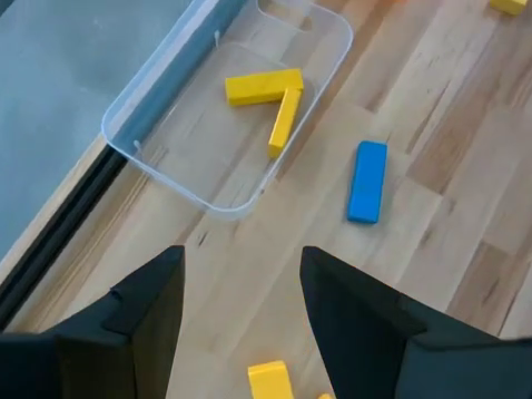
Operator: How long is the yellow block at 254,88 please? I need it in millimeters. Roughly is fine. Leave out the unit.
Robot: 76
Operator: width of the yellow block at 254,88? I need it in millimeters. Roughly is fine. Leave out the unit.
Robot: 29
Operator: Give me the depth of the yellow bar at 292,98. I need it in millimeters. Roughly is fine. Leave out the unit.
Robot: 335
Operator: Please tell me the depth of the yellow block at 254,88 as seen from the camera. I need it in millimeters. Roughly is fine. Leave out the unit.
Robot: 355
